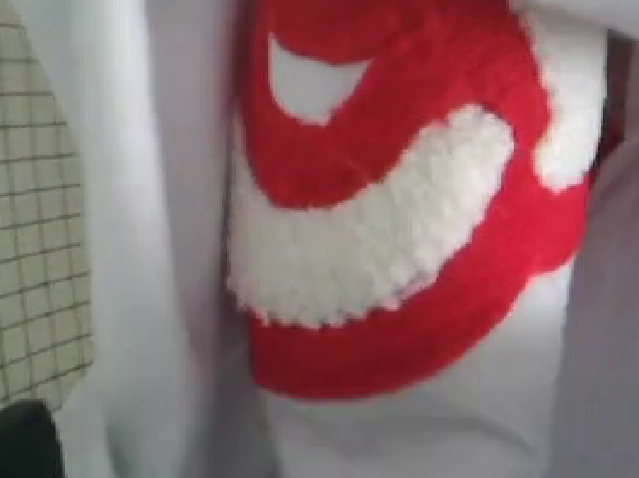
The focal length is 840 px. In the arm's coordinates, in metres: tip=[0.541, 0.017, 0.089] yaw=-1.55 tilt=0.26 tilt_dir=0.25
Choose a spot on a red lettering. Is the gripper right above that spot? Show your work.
Red lettering: pixel (395, 350)
Where the gripper would land: (401, 449)
Error right in the image ~ -0.002 m
Error up in the image ~ 0.016 m
Image right, in the arm's axes = (cos(yaw), sin(yaw)) = (cos(-1.55), sin(-1.55)) = (0.021, -1.000)
Image up, in the arm's axes = (-sin(yaw), cos(yaw)) = (1.000, 0.021)
Move = error right * image right + error up * image up = -0.002 * (0.021, -1.000) + 0.016 * (1.000, 0.021) = (0.016, 0.002) m
Goal = tip + move = (0.541, 0.017) + (0.016, 0.002) = (0.557, 0.019) m
Distance to move = sqrt(0.016**2 + 0.002**2) = 0.016 m
Lined up (within 0.02 m)? 0.016 < 0.02, so yes
